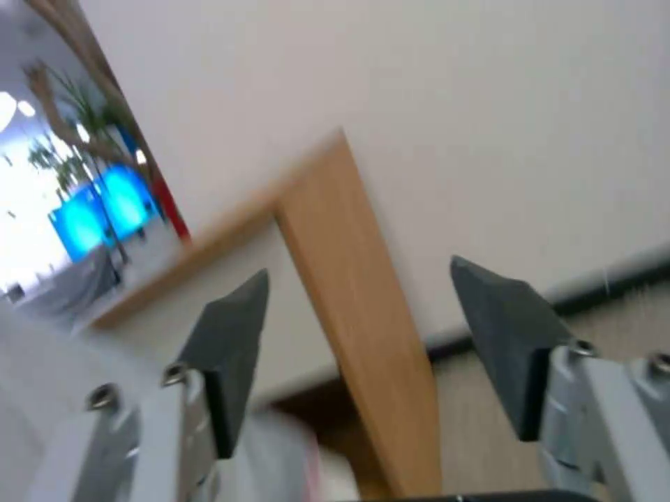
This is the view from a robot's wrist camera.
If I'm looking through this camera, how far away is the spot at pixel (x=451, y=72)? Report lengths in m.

I'd estimate 0.568 m.

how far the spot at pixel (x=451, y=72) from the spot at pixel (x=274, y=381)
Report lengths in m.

About 0.464 m apart.

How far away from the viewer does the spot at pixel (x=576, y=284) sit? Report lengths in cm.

The camera is 64.6 cm from the spot at pixel (x=576, y=284).

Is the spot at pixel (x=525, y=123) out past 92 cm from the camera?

No

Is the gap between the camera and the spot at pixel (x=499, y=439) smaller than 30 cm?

No

